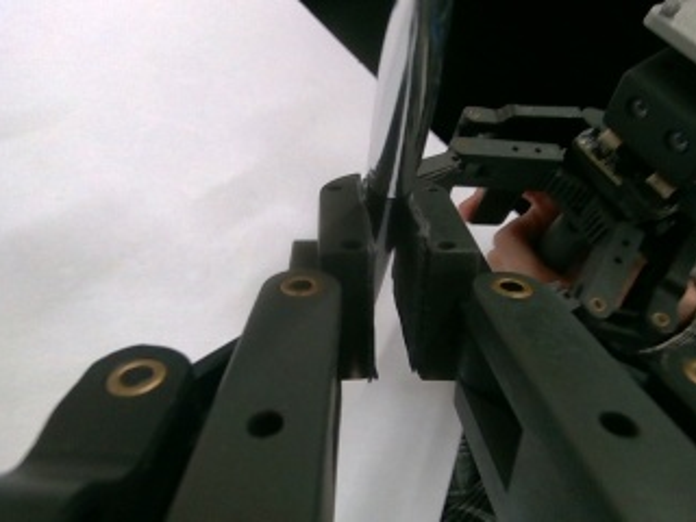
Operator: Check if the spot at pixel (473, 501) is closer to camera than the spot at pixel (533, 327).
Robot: No
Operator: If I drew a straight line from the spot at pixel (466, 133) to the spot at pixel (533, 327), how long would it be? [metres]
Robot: 0.155
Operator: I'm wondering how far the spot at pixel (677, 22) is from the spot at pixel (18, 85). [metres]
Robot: 0.293
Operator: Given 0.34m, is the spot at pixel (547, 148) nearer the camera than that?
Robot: Yes
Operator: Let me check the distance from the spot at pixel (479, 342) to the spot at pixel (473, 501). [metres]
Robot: 0.265
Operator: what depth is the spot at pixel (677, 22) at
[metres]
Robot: 0.168
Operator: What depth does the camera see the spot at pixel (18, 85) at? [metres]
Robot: 0.237
